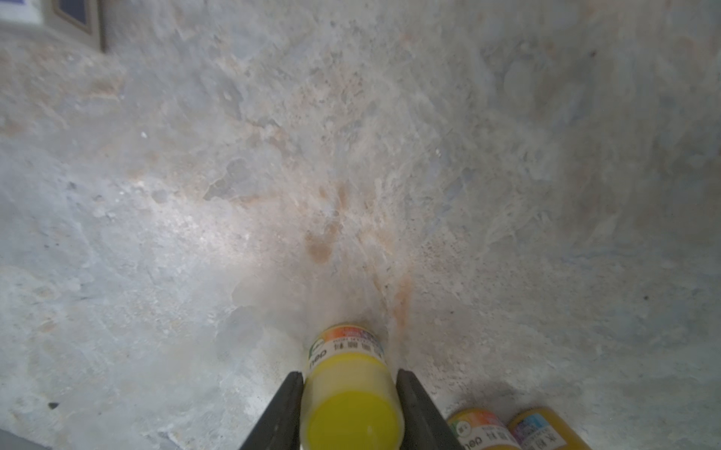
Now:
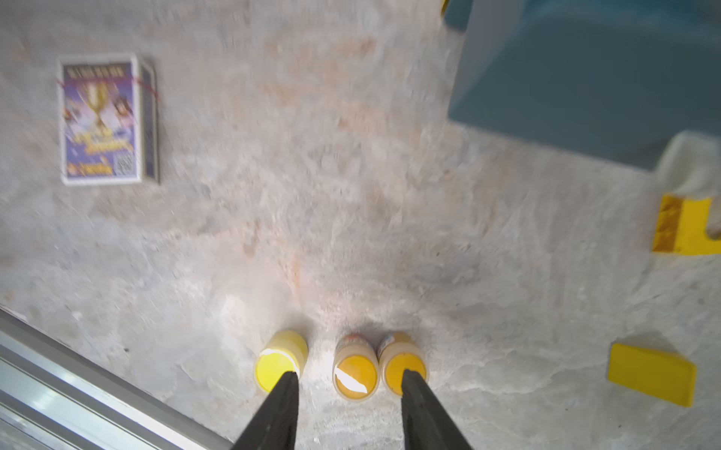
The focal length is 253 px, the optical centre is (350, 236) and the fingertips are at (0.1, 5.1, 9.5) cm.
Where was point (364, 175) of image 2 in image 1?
[580, 126]
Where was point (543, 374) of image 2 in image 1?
out of view
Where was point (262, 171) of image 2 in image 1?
[370, 71]
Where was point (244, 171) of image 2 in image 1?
[328, 62]
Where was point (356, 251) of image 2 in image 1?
[519, 276]
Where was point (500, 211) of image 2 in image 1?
out of view
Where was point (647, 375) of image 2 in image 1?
out of view
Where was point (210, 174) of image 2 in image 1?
[244, 51]
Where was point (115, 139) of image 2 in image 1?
out of view
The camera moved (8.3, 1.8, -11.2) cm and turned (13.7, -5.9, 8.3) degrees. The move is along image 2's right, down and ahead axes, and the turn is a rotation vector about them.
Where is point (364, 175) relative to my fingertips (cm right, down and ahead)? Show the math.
Same point in image 1: (580, 126)
Lens distortion: small
Corrected for the turn = (580, 126) rotated by (-13.7, 5.9, -8.3) degrees = (593, 152)
Parallax in x = 593 - 364 = 229 px
Pixels from centre = 593 - 350 = 243 px
Depth = (focal length * move right - pixels from centre * move ahead) / parallax = (253 * 8.3 - 243 * (-11.2)) / 229 = (2099.9 - (-2721.6)) / 229 = 4821.5 / 229 = 21.1 cm
Right of the camera: about 1.2 cm
Down from the camera: about -4.7 cm
From the fingertips = (right, down, depth) - fingertips = (1.2, -4.7, 21.1) - (0.1, 5.1, 9.5) = (1.1, -9.8, 11.6) cm
Between the fingers? no
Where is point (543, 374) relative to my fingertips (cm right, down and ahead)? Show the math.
Same point in image 1: out of view, so can't triangulate
Depth: about 20.9 cm
Right of the camera: about 16.0 cm
Down from the camera: about 10.6 cm
From the fingertips = (right, down, depth) - fingertips = (16.0, 10.6, 20.9) - (0.1, 5.1, 9.5) = (15.9, 5.5, 11.4) cm
Between the fingers? no
